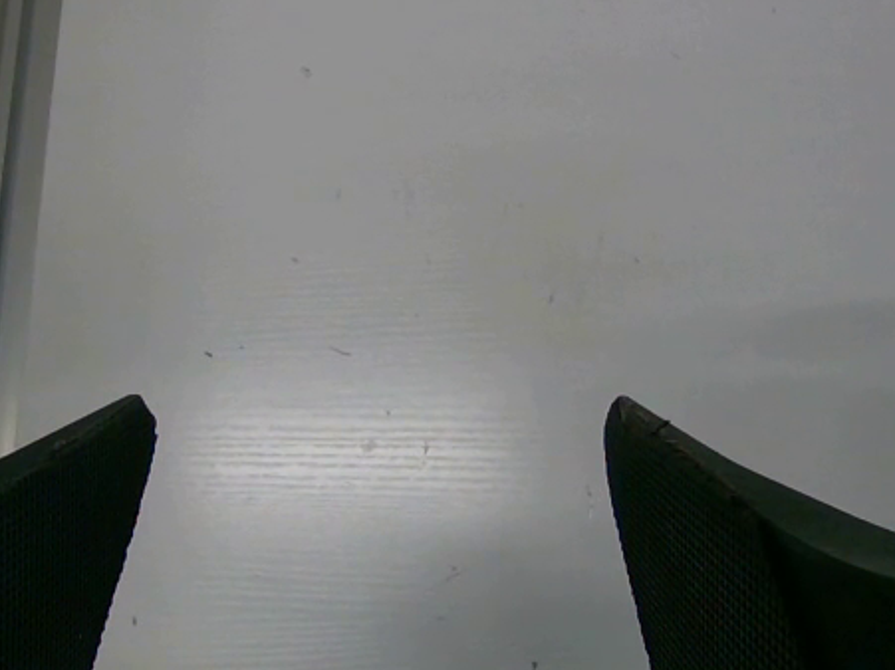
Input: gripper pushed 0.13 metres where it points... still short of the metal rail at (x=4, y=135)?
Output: yes
